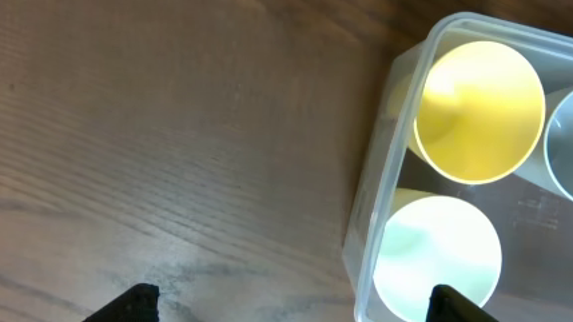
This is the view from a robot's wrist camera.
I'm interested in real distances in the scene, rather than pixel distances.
The direct distance between pixel (x=201, y=319) and pixel (x=27, y=4) works out to 258 millimetres.
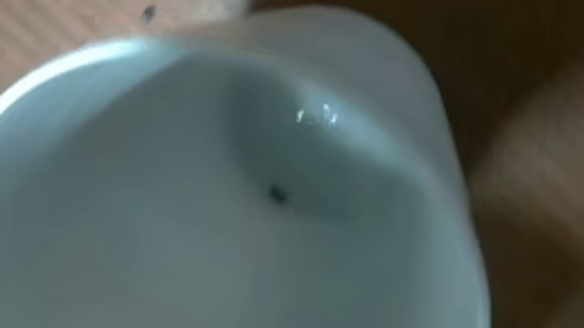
The direct distance between pixel (x=331, y=161) and pixel (x=383, y=186) works out to 14 millimetres.
